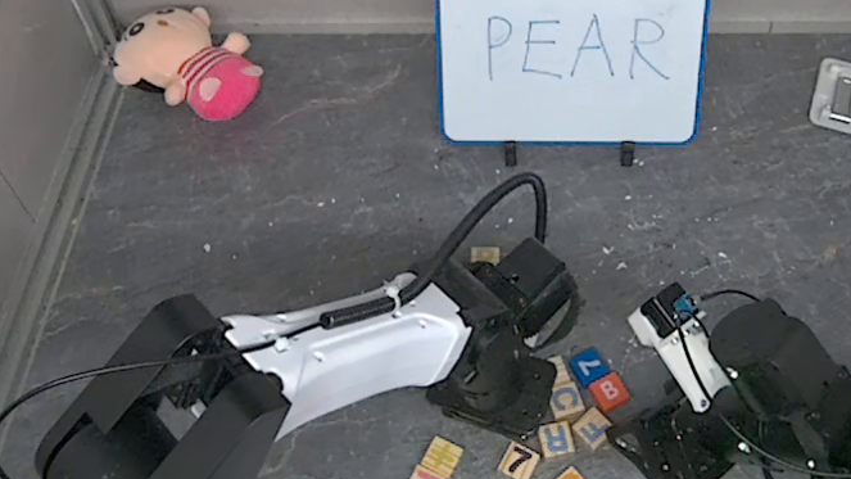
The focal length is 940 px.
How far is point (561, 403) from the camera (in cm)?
90.3
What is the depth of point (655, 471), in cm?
72.0
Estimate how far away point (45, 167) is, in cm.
114.1
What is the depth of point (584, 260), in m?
1.017
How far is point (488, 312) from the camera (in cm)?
64.7
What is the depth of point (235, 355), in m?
0.500
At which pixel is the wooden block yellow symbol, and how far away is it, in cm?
(440, 455), 86.7 cm
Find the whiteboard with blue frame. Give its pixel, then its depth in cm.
(585, 55), 104.8 cm
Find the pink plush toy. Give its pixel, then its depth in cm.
(177, 52), 112.1 cm
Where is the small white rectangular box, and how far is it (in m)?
(840, 98), 1.144 m
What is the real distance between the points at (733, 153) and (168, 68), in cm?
67.9
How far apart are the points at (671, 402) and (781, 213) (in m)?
0.395
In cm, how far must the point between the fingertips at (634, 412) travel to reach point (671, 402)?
9.8
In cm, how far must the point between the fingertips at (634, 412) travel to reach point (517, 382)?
10.9
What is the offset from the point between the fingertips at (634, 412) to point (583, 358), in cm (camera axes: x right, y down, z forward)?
-3.6, -1.5, 12.0
